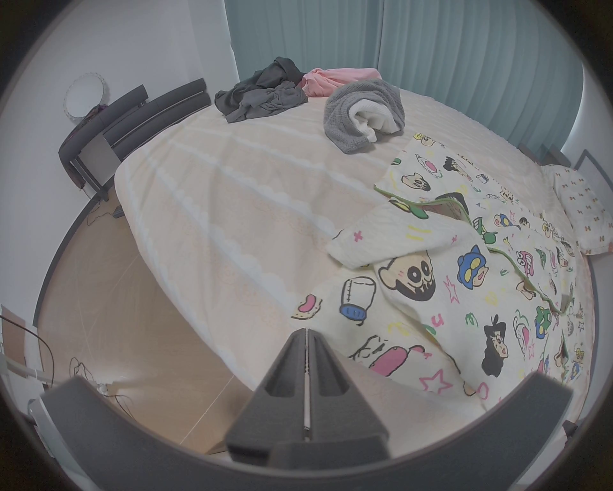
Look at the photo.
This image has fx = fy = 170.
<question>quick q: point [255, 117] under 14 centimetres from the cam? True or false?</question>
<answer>false</answer>
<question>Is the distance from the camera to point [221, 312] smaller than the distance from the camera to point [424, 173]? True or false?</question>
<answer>true</answer>
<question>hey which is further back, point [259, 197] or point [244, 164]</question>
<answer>point [244, 164]</answer>
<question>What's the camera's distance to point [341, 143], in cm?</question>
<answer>23.8 centimetres</answer>
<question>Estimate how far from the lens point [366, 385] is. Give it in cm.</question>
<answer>9.2 centimetres</answer>
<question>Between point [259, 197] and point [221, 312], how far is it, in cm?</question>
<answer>12.9 centimetres</answer>
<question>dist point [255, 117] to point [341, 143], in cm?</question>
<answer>26.6 centimetres</answer>
